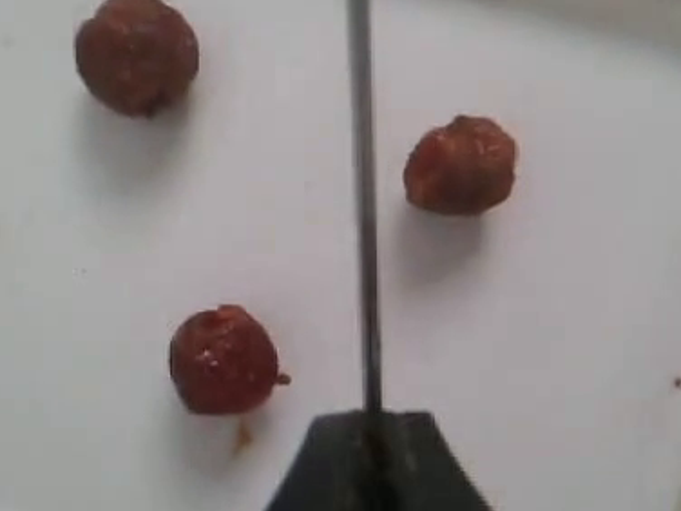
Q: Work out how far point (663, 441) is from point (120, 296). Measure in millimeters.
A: 143 mm
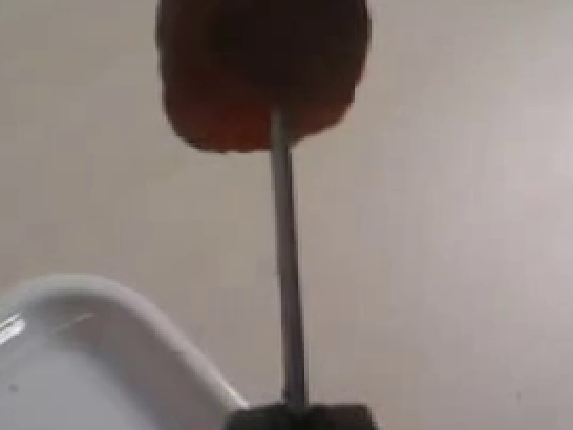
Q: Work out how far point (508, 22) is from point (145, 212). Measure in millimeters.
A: 196 mm
